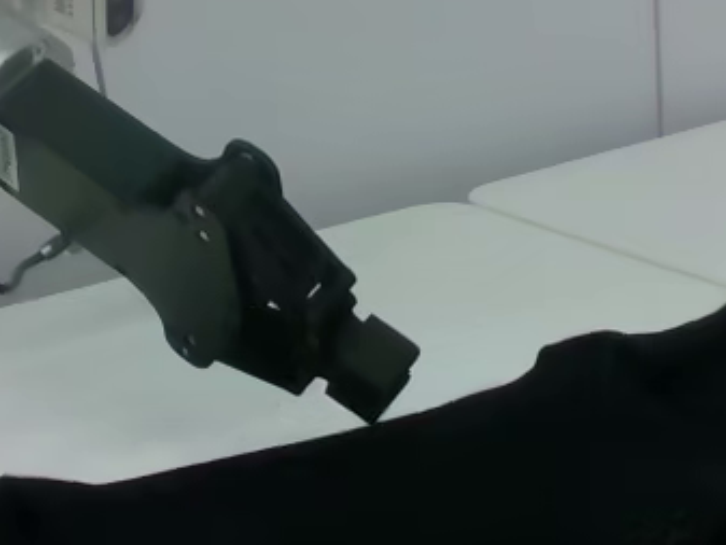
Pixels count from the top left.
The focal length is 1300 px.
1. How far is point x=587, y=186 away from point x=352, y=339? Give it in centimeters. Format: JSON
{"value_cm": 43.8}
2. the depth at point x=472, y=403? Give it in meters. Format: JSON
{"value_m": 0.507}
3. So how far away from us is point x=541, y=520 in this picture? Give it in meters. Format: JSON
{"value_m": 0.424}
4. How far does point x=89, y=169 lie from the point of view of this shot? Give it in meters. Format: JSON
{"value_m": 0.406}
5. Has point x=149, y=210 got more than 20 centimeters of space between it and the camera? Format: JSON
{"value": true}
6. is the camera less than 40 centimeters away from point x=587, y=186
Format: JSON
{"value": false}
